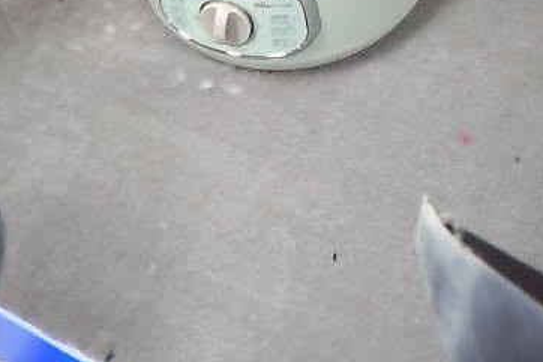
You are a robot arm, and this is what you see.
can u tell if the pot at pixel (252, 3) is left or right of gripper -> Right
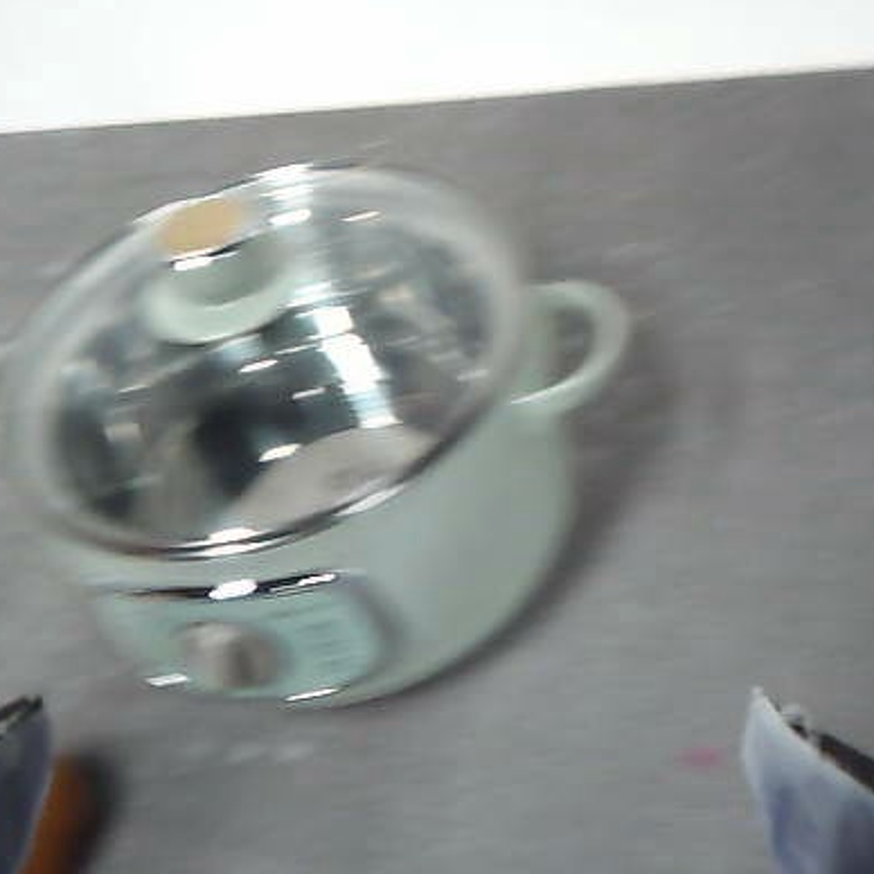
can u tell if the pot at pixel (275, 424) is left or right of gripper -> Left
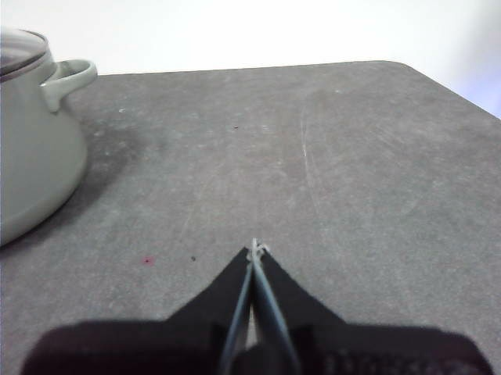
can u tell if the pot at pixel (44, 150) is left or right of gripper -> Left
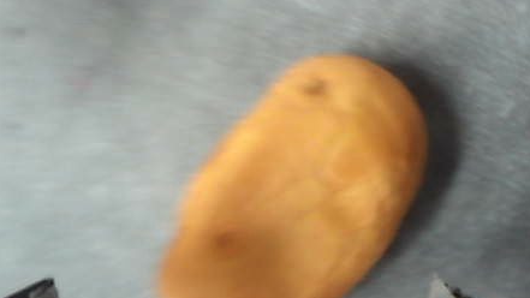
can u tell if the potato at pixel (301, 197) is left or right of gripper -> Right
